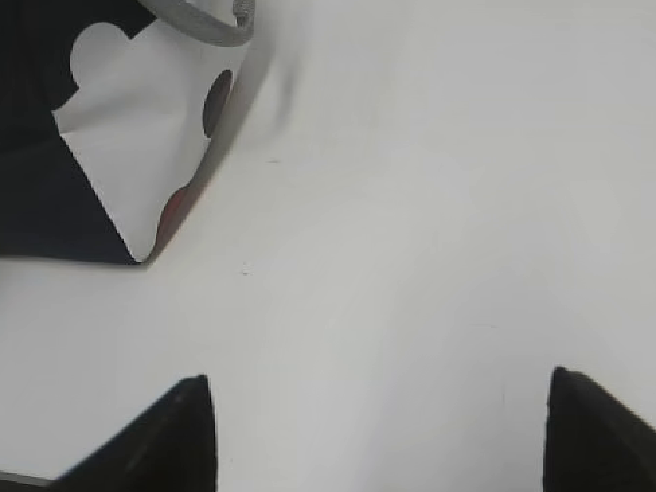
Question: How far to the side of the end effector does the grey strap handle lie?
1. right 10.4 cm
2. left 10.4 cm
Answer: 2

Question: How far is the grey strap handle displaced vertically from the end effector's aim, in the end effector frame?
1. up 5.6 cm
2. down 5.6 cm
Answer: 1

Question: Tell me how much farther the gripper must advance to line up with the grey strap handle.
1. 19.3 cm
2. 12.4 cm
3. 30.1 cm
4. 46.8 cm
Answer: 3

